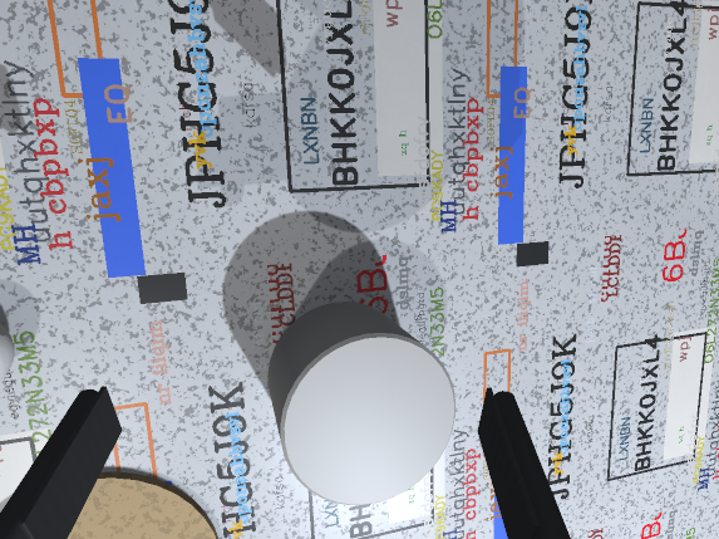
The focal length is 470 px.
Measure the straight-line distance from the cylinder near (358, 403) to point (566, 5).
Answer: roughly 17.5 cm
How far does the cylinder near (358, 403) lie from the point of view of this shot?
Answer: roughly 14.6 cm
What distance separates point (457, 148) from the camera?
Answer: roughly 18.8 cm
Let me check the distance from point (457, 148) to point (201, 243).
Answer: roughly 10.5 cm
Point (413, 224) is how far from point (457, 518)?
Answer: roughly 13.8 cm
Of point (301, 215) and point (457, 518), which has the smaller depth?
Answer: point (301, 215)
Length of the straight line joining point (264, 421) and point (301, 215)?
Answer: roughly 8.2 cm
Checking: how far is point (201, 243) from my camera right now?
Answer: roughly 16.6 cm
